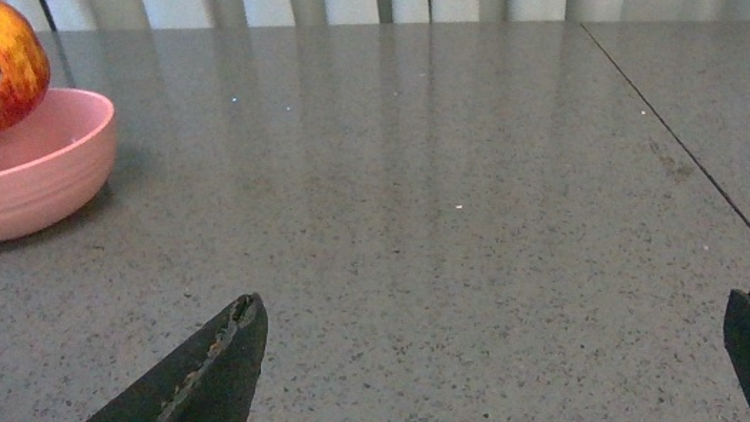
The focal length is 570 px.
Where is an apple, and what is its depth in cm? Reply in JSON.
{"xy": [7, 64], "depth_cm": 31.6}
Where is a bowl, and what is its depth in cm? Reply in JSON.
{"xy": [40, 178], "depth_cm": 29.2}
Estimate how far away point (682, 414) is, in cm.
22.2
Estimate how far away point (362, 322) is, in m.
0.268
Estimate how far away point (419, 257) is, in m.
0.310
